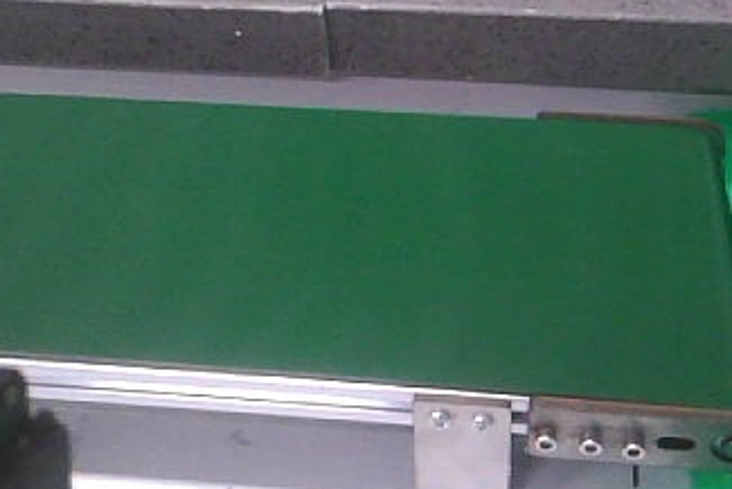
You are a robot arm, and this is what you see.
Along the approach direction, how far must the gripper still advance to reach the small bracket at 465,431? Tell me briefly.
About 22.5 centimetres, forward only.
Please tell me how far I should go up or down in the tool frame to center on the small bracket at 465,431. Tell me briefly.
It's 15.9 centimetres down.
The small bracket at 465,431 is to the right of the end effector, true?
Yes
